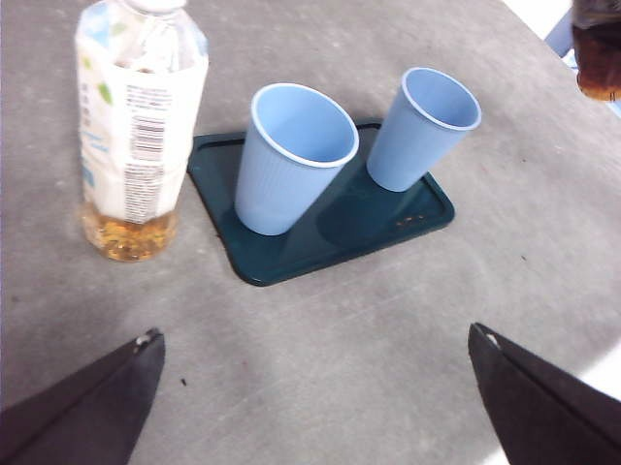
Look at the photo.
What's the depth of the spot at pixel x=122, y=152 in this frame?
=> 24.0cm.
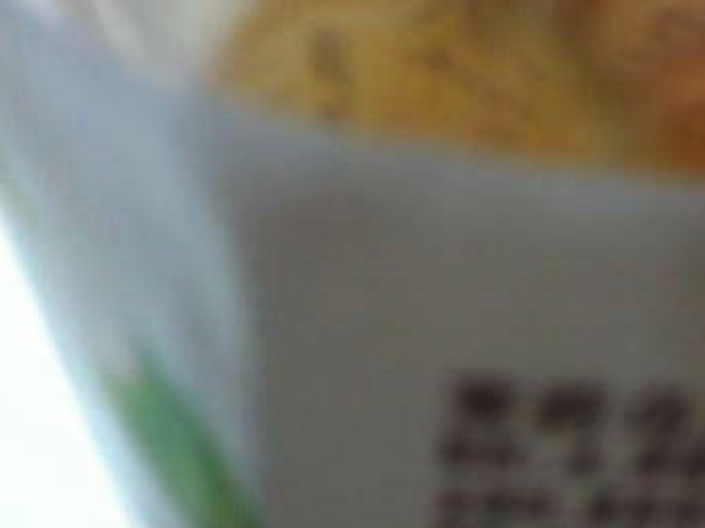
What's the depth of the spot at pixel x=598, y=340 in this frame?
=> 12.0cm.
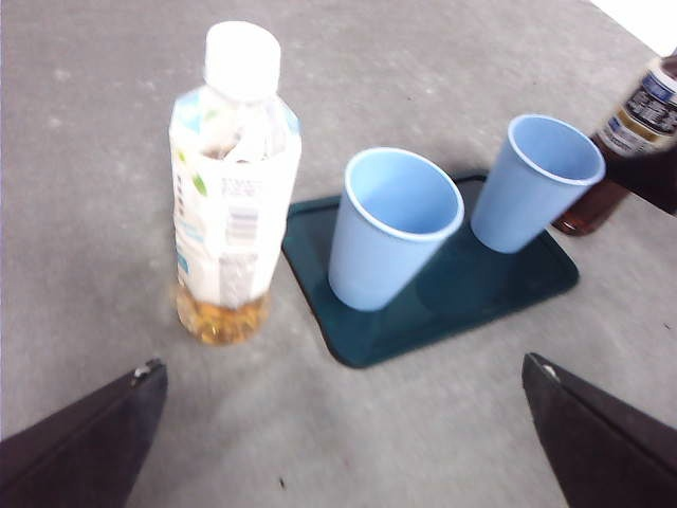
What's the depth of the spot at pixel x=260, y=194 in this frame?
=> 23.0cm.
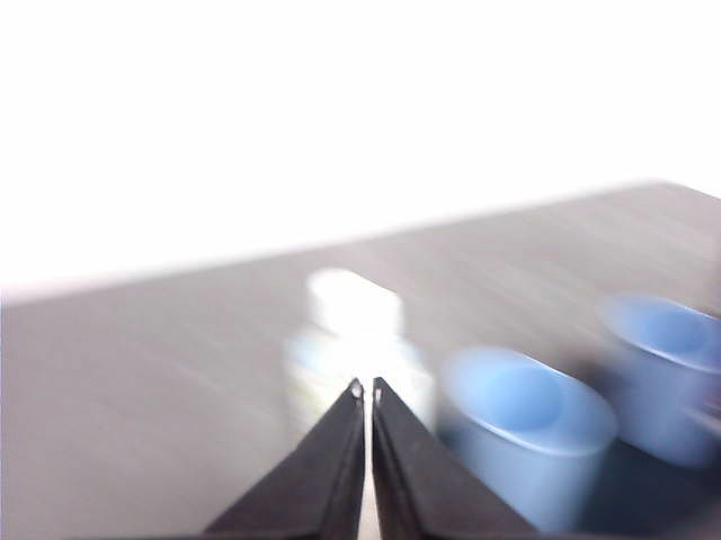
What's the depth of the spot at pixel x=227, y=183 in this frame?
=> 69.9cm.
